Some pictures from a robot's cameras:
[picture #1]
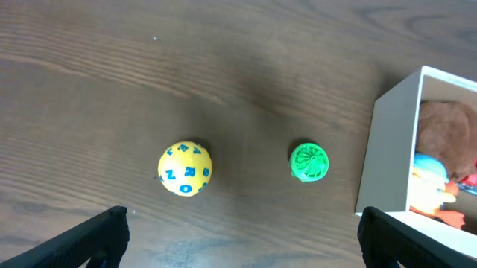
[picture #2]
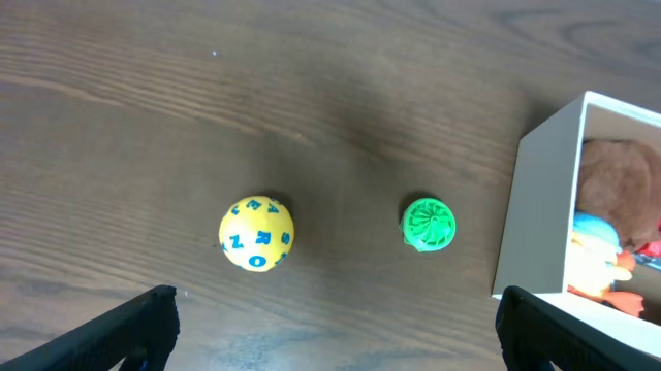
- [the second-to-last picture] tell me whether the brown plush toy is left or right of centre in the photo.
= right
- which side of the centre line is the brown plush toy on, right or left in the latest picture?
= right
